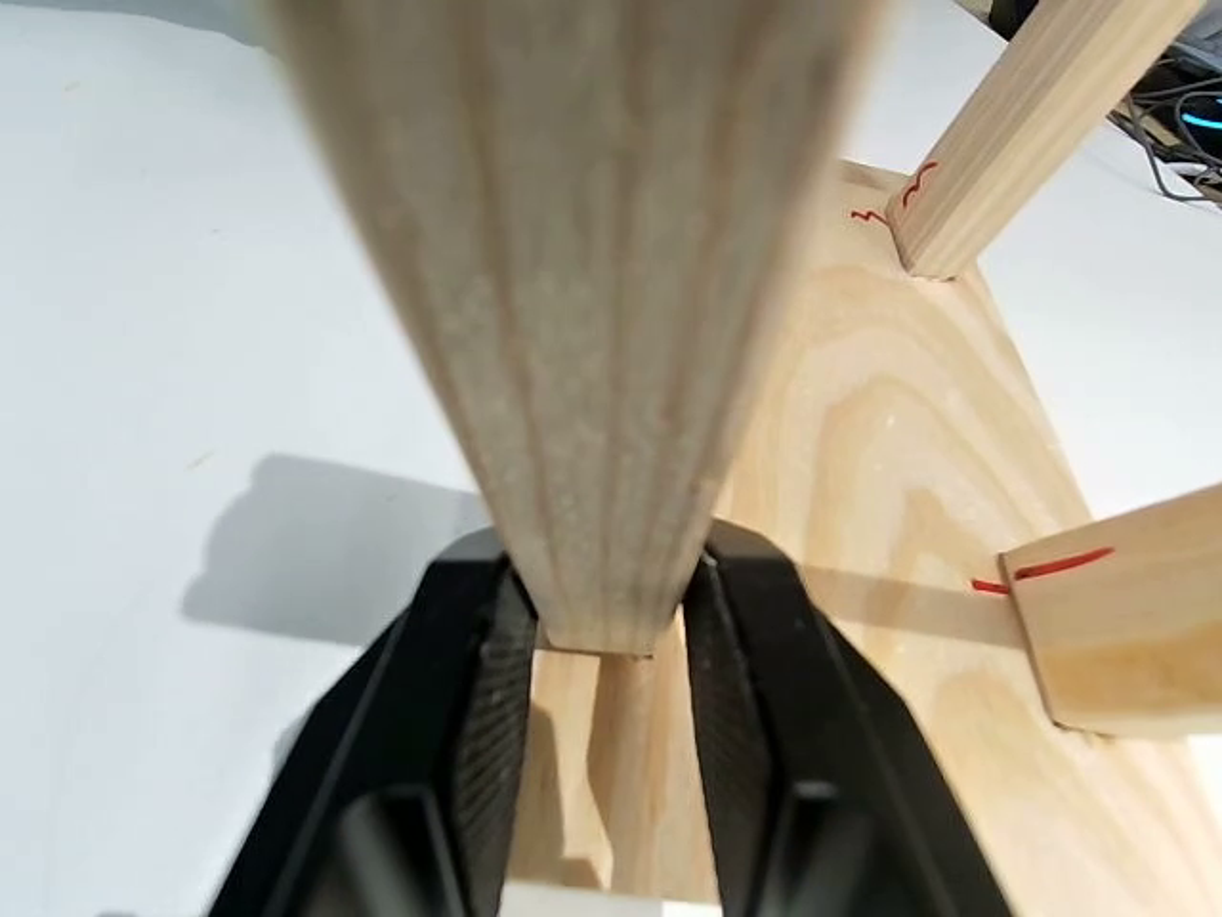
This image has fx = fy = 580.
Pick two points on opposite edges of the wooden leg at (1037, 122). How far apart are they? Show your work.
True span ≈ 3.8 cm
Endpoints: (986, 77), (1072, 152)
Span in pixels = sqrt((1072 - 986)^2 + (152 - 77)^2) = 114 px
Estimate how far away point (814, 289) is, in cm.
20.1
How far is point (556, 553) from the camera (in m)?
0.069
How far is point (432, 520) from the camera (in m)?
0.130
